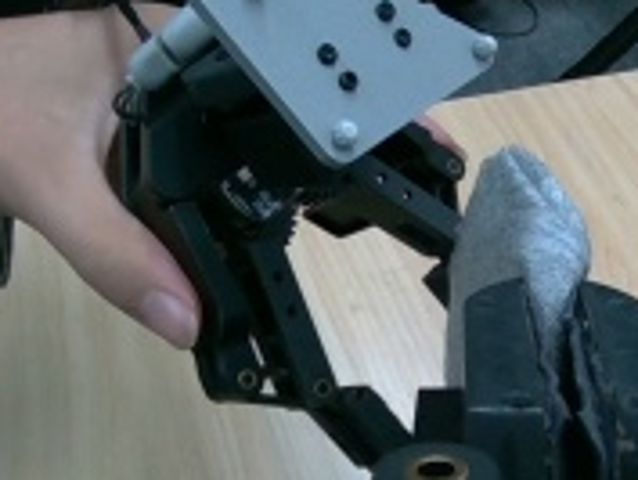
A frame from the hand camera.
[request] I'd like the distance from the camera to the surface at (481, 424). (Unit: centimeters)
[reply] roughly 7.4 centimeters
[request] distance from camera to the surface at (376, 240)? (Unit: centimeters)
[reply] roughly 48.1 centimeters
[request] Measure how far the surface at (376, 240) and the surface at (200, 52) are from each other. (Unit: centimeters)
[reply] roughly 29.5 centimeters
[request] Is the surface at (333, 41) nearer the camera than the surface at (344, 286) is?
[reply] yes
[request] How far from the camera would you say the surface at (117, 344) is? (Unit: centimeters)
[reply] roughly 43.5 centimeters
